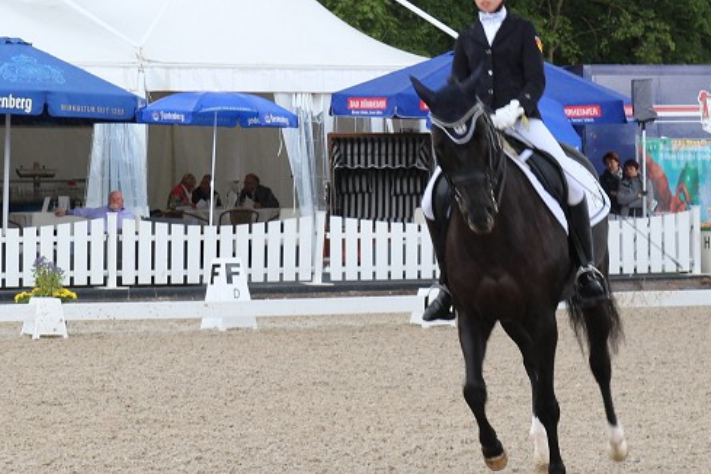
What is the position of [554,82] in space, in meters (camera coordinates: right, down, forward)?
(2.68, -2.09, 23.11)

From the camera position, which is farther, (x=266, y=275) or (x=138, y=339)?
(x=266, y=275)

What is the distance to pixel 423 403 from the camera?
41.7ft

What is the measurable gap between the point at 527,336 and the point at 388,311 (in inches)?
446

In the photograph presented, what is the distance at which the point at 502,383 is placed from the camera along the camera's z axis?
14.0 meters

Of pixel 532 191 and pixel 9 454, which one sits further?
pixel 9 454

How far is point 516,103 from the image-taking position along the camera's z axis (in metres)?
8.80

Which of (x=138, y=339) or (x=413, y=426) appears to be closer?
(x=413, y=426)

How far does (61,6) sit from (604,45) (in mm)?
12845

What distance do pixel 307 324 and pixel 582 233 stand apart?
10.8 metres

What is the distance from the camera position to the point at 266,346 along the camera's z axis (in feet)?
56.9

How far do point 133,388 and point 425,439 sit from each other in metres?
3.71

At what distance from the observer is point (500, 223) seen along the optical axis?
8.55 meters

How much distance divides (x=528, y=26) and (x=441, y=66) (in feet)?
42.3

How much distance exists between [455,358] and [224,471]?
6.40m

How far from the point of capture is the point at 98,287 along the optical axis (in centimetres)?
2224

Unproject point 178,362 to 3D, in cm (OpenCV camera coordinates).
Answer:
(-161, 114, 1585)

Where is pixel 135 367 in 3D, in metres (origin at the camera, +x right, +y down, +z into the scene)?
(-1.94, 1.15, 15.50)

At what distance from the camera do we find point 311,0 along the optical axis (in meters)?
28.2

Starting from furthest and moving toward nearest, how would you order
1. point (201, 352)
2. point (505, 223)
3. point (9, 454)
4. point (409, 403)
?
point (201, 352), point (409, 403), point (9, 454), point (505, 223)

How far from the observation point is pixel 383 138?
26.4 m

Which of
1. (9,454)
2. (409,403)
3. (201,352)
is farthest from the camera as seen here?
(201,352)

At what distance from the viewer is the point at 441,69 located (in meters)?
21.8
